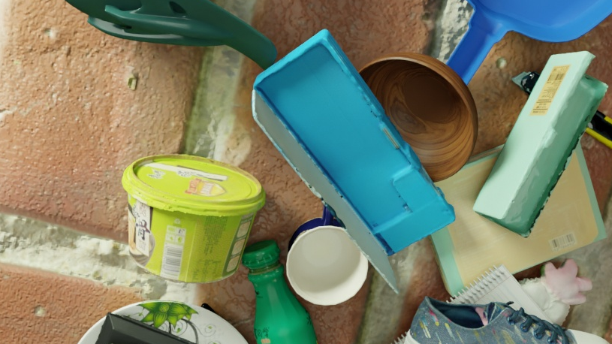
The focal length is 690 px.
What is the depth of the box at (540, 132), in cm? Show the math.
Opposite edges: (589, 52), (499, 225)
Real span ≈ 20.2 cm
Span in the image = √((589 − 499)² + (225 − 52)²) = 195 px
Depth = focal length × real span ÷ span in the image = 690 × 20.2 ÷ 195 = 71.5 cm
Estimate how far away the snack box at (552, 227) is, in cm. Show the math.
Opposite edges: (429, 237), (590, 178)
Real span ≈ 19.7 cm
Span in the image = √((590 − 429)² + (237 − 178)²) = 171 px
Depth = focal length × real span ÷ span in the image = 690 × 19.7 ÷ 171 = 79.5 cm
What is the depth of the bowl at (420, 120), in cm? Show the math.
Opposite edges: (381, 57), (460, 170)
Real span ≈ 14.7 cm
Span in the image = √((460 − 381)² + (170 − 57)²) = 138 px
Depth = focal length × real span ÷ span in the image = 690 × 14.7 ÷ 138 = 73.5 cm
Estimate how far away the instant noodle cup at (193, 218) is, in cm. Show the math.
Opposite edges: (126, 198), (265, 198)
Real span ≈ 14.6 cm
Span in the image = 265 − 126 = 139 px
Depth = focal length × real span ÷ span in the image = 690 × 14.6 ÷ 139 = 72.5 cm
